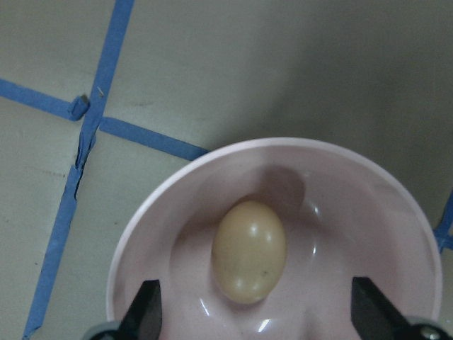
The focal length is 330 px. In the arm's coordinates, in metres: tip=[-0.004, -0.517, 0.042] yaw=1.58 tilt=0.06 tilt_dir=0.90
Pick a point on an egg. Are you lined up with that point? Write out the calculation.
Egg: pixel (249, 251)
Going straight down, the gripper lands at: (251, 278)
Gap right in the picture ≈ -0.001 m
Gap up in the picture ≈ 0.015 m
Picture right, in the arm's axes = (cos(yaw), sin(yaw)) = (cos(1.58), sin(1.58)) = (-0.009, 1.000)
Picture up, in the arm's axes = (-sin(yaw), cos(yaw)) = (-1.000, -0.009)
Move = gap right * picture right + gap up * picture up = -0.001 * (-0.009, 1.000) + 0.015 * (-1.000, -0.009) = (-0.015, -0.001) m
Target = tip + move = (-0.004, -0.517) + (-0.015, -0.001) = (-0.019, -0.518) m
Distance to move = sqrt((-0.015)^2 + (-0.001)^2) = 0.015 m
Lined up (within 0.02 m)? 0.015 < 0.02, so yes
